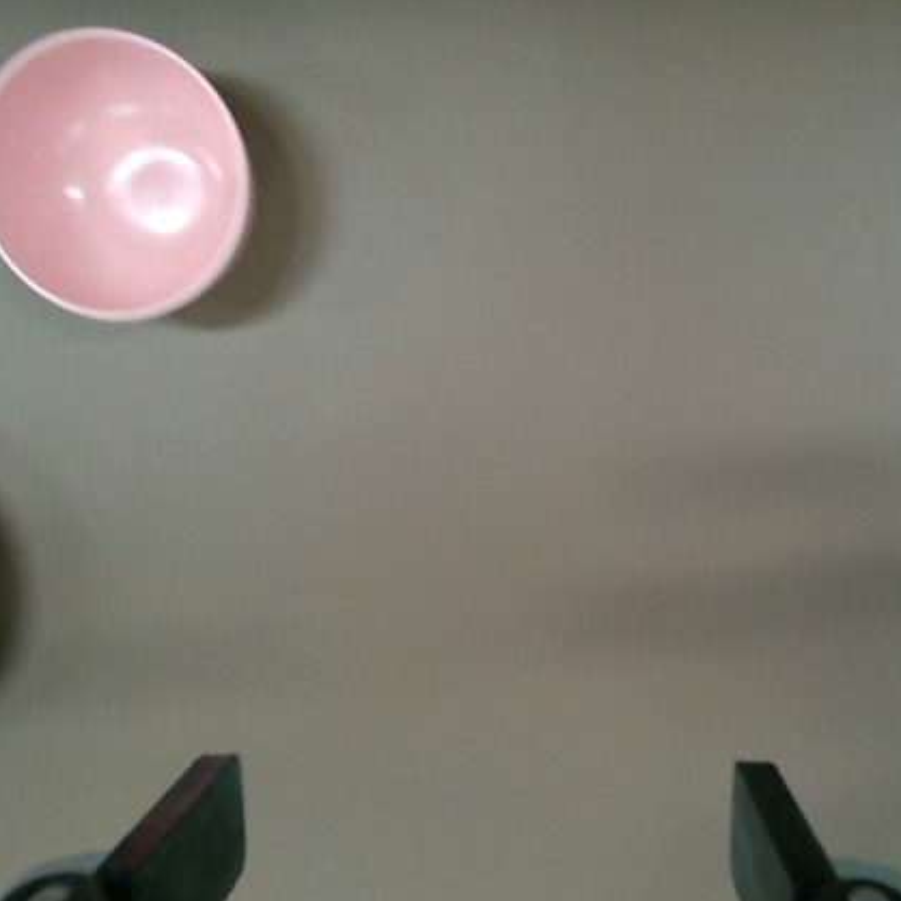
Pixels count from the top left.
Before grasping the small pink bowl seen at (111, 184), does the gripper need to go left? Yes or no? -> Yes.
Tell me the distance from the viewpoint to the small pink bowl. Use m. Digits only. -> 0.444
